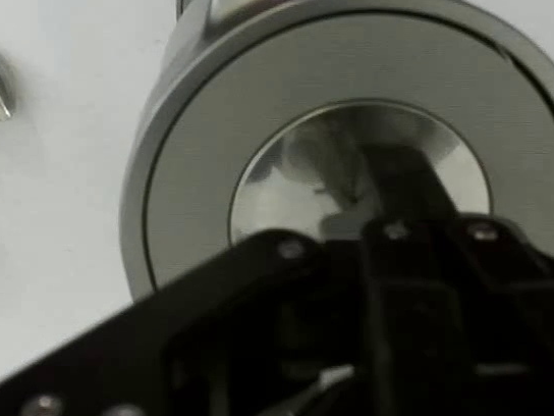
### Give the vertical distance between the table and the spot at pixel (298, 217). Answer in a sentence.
Measured up from the table, the spot at pixel (298, 217) is at 29.7 centimetres.

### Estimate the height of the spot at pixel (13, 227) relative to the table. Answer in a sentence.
Measured up from the table, the spot at pixel (13, 227) is at 0.0 centimetres.

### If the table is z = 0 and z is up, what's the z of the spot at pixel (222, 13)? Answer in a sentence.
Measured up from the table, the spot at pixel (222, 13) is at 28.9 centimetres.

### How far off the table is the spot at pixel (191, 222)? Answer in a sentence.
Measured up from the table, the spot at pixel (191, 222) is at 29.8 centimetres.

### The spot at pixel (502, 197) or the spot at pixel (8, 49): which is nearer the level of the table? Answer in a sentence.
Of the spot at pixel (502, 197) and the spot at pixel (8, 49), the spot at pixel (8, 49) is lower.

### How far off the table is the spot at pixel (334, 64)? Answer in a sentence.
Relative to the table, the height of the spot at pixel (334, 64) is 29.9 centimetres.

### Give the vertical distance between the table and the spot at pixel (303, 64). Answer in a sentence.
The spot at pixel (303, 64) is 29.9 centimetres above the table.

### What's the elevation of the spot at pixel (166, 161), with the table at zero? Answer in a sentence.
Relative to the table, the height of the spot at pixel (166, 161) is 29.9 centimetres.

